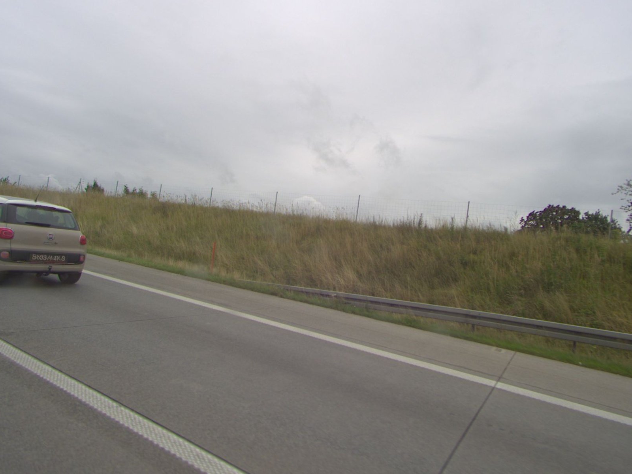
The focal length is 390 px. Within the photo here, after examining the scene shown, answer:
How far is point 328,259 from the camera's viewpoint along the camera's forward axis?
52.9 ft

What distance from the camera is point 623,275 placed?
38.9ft

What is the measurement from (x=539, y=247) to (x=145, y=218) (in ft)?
71.8

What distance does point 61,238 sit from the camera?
6704mm

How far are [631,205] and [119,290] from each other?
39.9 metres

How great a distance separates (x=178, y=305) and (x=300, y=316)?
8.09 feet

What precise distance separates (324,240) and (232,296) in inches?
336

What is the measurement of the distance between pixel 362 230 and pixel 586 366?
11697mm

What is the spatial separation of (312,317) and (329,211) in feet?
39.6

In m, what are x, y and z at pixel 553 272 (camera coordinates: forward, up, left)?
(12.37, -1.11, -7.70)

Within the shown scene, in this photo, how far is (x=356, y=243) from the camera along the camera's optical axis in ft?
56.6

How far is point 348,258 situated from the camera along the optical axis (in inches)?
636

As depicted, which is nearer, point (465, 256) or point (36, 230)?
point (36, 230)

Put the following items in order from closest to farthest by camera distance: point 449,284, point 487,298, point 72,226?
point 72,226 → point 487,298 → point 449,284

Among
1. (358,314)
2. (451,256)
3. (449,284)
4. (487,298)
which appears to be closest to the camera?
(358,314)

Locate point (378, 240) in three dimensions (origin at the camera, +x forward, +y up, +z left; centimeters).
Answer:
(1733, -15, -280)

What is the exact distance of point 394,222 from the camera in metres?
18.3

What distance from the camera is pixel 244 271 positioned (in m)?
16.9

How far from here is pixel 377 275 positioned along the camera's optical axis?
14539 mm

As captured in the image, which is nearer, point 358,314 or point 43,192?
point 358,314

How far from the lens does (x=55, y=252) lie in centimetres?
664

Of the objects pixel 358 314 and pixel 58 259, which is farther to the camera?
pixel 358 314

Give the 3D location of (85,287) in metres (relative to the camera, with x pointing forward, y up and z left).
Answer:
(8.42, -1.03, 4.88)
